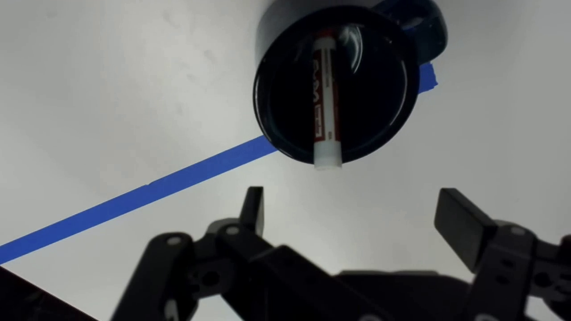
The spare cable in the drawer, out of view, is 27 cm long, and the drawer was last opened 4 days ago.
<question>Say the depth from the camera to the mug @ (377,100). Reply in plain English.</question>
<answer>Somewhere near 22.8 cm.</answer>
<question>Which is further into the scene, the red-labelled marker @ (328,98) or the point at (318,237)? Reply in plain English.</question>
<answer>The point at (318,237), by depth.</answer>
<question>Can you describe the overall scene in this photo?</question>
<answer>A dark blue mug sits on a pale surface with a white and red marker inside it. A strip of blue tape runs diagonally across the surface and meets the mug. Black gripper parts are visible along the bottom of the photo.</answer>
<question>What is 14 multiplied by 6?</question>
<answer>14 multiplied by 6 is 84.</answer>
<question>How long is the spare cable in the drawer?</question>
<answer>The spare cable is 27 cm long.</answer>
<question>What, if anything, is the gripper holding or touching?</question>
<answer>The gripper isn't holding or touching anything.</answer>
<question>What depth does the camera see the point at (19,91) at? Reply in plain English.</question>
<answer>Approximately 26.4 cm.</answer>
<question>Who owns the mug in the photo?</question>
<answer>I can't tell from the photo who owns the mug.</answer>
